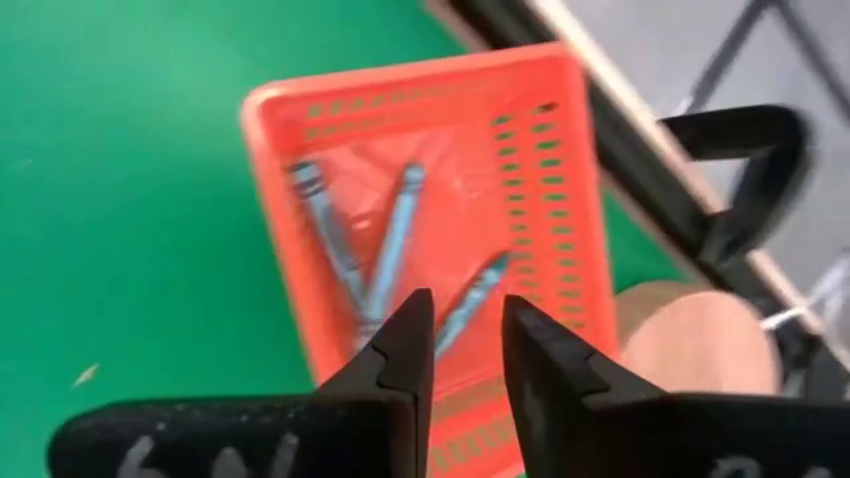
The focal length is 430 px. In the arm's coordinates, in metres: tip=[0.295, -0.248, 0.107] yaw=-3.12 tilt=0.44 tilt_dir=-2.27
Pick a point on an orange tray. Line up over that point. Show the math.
Orange tray: at (425, 133)
Spot straight below the gripper: (396, 276)
Offset right in the picture ≈ 0.013 m
Offset up in the picture ≈ 0.064 m
Picture right, in the arm's axes = (cos(yaw), sin(yaw)) = (cos(-3.12), sin(-3.12)) = (-1.000, -0.022)
Picture up, in the arm's axes = (-sin(yaw), cos(yaw)) = (0.022, -1.000)
Move = offset right · picture right + offset up · picture up = 0.013 · (-1.000, -0.022) + 0.064 · (0.022, -1.000) = (-0.012, -0.064) m
Target = tip + move = (0.295, -0.248) + (-0.012, -0.064) = (0.283, -0.312) m
Length of the move = √((-0.012)² + (-0.064)²) = 0.065 m
Lined up before the move (within 0.02 m)? 0.065 ≥ 0.02, so no
